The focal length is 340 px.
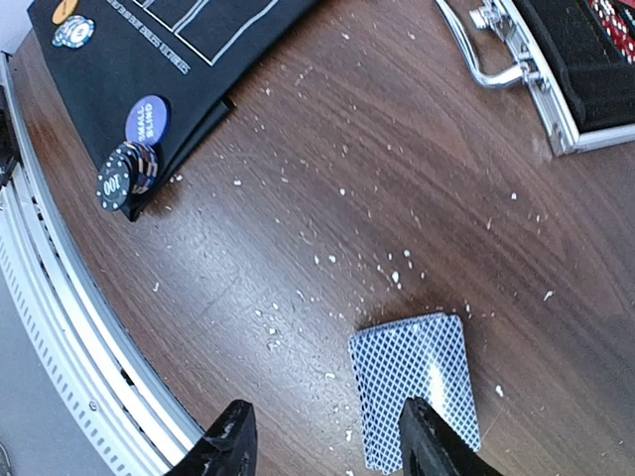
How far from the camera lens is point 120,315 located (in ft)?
0.791

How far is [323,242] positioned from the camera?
209 mm

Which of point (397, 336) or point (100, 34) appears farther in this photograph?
point (100, 34)

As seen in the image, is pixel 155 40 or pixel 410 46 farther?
pixel 155 40

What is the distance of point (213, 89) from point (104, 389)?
27.6 cm

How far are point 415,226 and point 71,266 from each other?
30.0 cm

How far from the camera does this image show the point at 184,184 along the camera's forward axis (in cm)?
23.3

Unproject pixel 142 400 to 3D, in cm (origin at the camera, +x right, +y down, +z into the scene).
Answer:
(-15.2, 14.0, 23.5)

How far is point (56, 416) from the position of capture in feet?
0.840

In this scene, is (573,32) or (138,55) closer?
(573,32)

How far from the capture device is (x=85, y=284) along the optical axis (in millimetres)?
252

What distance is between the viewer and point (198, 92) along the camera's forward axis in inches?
8.86

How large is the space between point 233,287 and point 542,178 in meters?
0.216

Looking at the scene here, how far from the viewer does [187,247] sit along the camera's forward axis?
22.9 cm

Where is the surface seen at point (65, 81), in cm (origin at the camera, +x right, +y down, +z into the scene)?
(-28.4, -17.2, 27.2)

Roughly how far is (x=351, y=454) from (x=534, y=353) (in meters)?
0.139

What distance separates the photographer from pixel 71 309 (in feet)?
0.836
